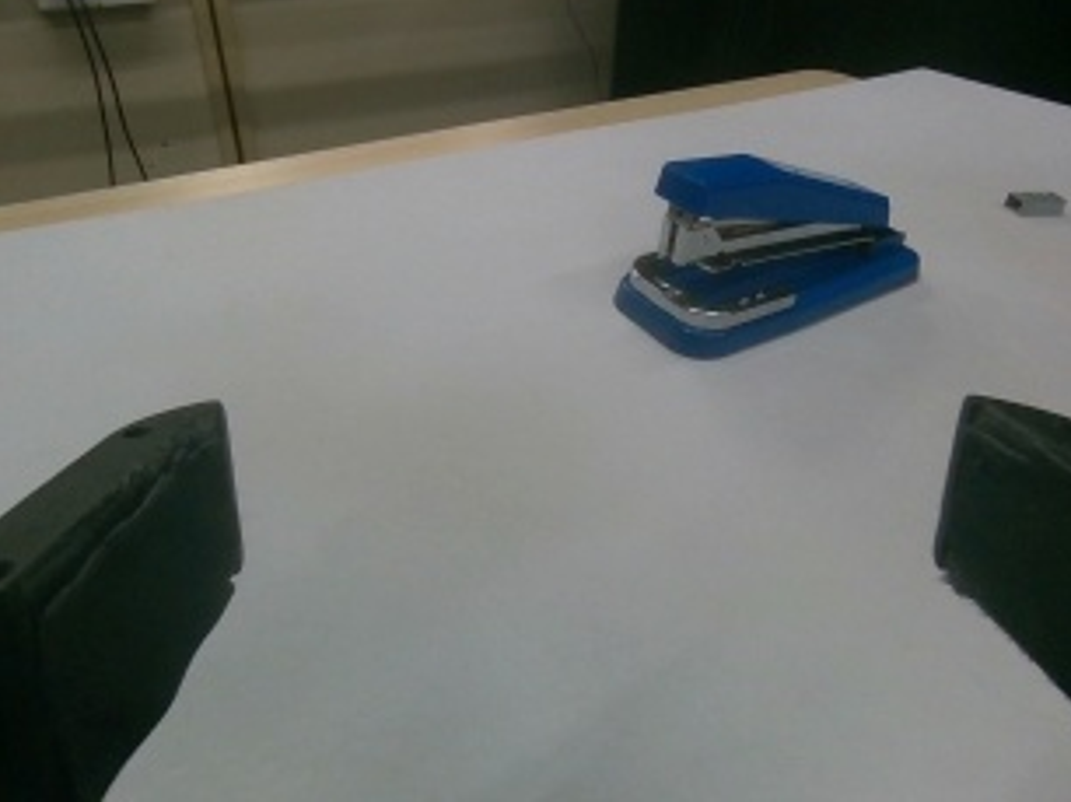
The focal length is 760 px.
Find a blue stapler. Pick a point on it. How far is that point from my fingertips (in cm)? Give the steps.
Where the fingertips would meet: pixel (576, 432), depth ≈ 11.4 cm
Blue stapler: pixel (782, 250), depth ≈ 29.5 cm
Forward = object depth - fingertip depth = 29.5 - 11.4 = 18.1 cm
Right of the fingertips ≈ 9.5 cm
Down from the fingertips ≈ -5.9 cm
Total distance = √(forward² + right² + down²) = √(18.1² + 9.5² + (-5.9)²) = 21.3 cm
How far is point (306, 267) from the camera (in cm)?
32.9
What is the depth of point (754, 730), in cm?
16.4
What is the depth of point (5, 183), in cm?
121.8
